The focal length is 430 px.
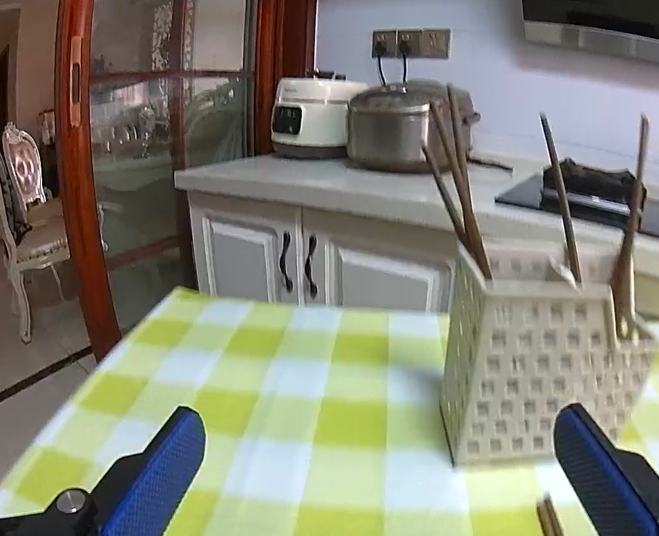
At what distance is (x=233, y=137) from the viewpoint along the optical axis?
1.409 meters

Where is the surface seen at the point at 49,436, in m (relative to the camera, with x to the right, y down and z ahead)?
(-0.252, 0.140, 0.295)

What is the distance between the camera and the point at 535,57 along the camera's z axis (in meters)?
0.971

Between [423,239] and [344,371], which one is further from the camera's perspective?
[423,239]

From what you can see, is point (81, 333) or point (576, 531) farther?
point (81, 333)

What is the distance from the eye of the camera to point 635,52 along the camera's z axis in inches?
29.52

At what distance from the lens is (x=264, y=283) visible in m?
0.984

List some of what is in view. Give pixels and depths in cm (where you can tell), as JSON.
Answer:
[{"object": "green-and-white checked tablecloth", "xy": [313, 459], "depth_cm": 29.3}, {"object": "cream perforated utensil caddy", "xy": [541, 369], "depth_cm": 23.9}, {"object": "red-framed glass door", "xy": [161, 113]}, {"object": "kitchen counter", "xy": [313, 182], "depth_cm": 82.9}]

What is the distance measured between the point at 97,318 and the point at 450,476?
1056 millimetres

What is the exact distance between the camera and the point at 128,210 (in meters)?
1.108

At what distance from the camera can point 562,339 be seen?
0.228m

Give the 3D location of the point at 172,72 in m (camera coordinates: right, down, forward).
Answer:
(-0.475, -0.572, 1.107)

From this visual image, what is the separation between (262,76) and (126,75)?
0.508m

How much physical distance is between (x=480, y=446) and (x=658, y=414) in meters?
0.209

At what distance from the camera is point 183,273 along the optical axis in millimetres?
1348

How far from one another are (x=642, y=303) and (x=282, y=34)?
53.92 inches

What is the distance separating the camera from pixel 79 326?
1962 millimetres
